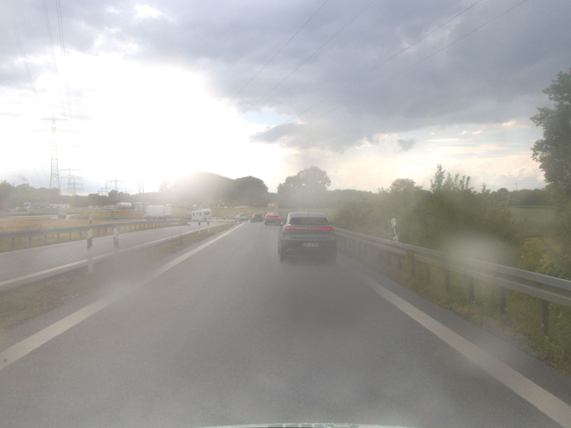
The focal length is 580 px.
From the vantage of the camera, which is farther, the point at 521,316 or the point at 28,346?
the point at 521,316

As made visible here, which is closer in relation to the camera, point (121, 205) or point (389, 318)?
point (389, 318)

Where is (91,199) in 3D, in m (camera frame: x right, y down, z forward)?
(-4.99, -0.35, 14.80)

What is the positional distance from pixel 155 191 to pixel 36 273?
11.5 feet

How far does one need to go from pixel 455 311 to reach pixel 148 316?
4.76 meters

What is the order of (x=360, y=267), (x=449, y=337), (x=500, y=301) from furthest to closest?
1. (x=360, y=267)
2. (x=500, y=301)
3. (x=449, y=337)

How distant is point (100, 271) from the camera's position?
48.8 ft

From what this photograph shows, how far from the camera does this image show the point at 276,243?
1678 centimetres

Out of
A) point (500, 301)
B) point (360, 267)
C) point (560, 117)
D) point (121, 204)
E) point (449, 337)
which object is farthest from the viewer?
point (560, 117)

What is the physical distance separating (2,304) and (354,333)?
638cm

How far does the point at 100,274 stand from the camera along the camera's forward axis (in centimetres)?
1456

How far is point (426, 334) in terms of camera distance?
7283 mm

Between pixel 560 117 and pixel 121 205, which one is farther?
pixel 560 117

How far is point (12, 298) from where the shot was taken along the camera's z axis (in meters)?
9.98

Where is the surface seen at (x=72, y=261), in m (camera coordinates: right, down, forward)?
(-5.40, 1.16, 14.62)

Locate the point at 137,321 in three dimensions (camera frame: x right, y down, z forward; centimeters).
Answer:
(-211, 147, 824)

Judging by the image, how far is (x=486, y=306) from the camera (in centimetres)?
918

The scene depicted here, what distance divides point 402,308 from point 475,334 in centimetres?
210

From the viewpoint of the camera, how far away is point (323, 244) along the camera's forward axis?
55.3ft

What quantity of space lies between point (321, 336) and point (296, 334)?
1.36ft

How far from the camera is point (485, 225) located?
16.4 m

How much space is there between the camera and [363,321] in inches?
318

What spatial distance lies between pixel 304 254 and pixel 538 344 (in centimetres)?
1033
